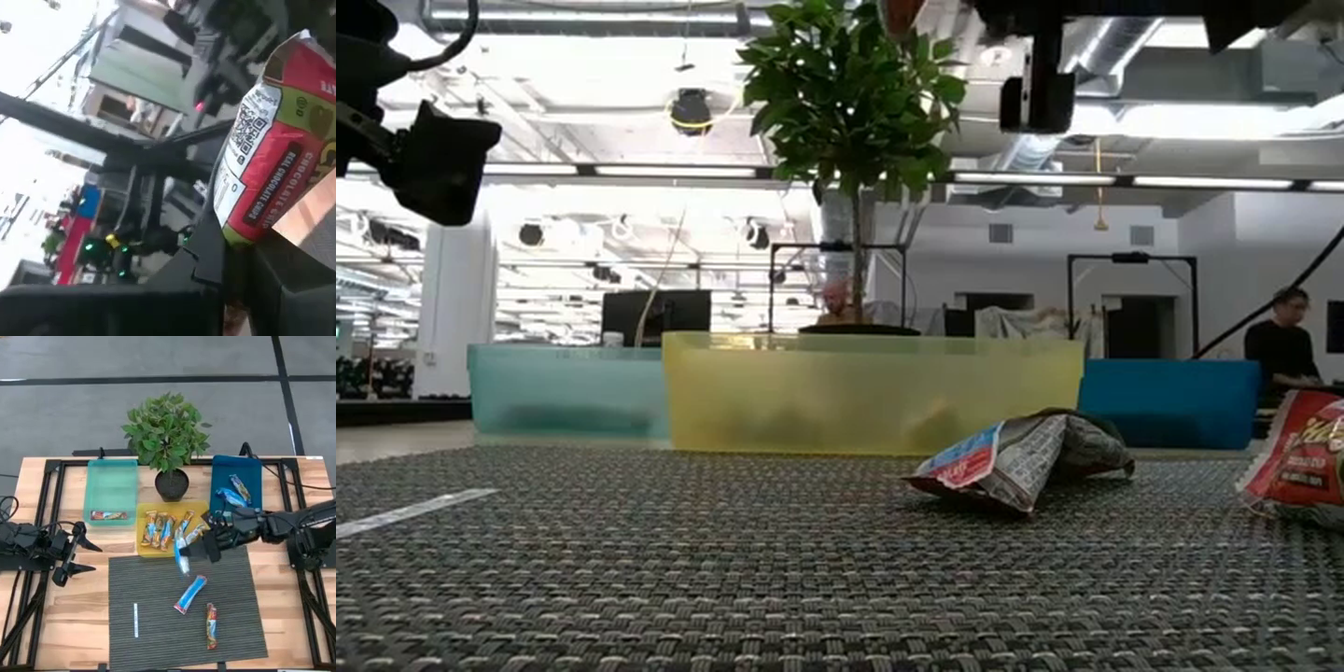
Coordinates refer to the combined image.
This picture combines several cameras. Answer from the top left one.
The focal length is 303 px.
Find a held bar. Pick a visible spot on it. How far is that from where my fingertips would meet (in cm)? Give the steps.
Where the fingertips would meet: at (228, 221), depth ≈ 10.9 cm
Held bar: at (282, 153), depth ≈ 7.5 cm
Forward = object depth − fingertip depth = 7.5 − 10.9 = -3.4 cm
Right of the fingertips ≈ 1.0 cm
Down from the fingertips ≈ -2.3 cm
Straight-line distance = √(forward² + right² + down²) = √((-3.4)² + 1.0² + (-2.3)²) = 4.2 cm
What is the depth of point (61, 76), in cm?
406.5
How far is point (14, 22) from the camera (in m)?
3.497
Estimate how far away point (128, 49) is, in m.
4.257
